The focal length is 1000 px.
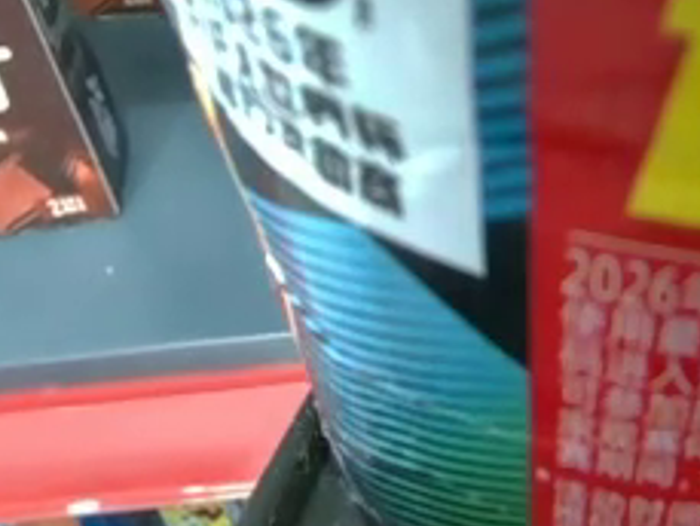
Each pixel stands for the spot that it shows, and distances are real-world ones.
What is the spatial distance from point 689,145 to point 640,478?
0.069ft

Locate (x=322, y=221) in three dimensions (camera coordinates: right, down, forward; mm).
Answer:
(-1, -2, 50)

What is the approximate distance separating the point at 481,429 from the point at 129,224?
308 mm

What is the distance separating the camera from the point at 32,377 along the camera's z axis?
31.3 centimetres

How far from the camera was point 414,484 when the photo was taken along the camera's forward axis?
6.1 centimetres

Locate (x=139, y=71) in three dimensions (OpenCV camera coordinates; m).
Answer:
(-0.077, -0.072, 0.414)

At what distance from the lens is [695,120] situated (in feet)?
0.12

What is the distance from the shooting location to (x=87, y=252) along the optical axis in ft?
1.13

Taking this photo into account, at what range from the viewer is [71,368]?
1.024ft

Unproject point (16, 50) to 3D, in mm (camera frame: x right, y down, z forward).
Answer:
(-90, -58, 309)

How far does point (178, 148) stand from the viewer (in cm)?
37.6

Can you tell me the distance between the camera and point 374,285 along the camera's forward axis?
0.05 meters

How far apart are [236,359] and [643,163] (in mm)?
272

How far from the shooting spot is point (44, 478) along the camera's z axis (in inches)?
12.40

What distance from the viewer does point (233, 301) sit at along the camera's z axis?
0.32 metres
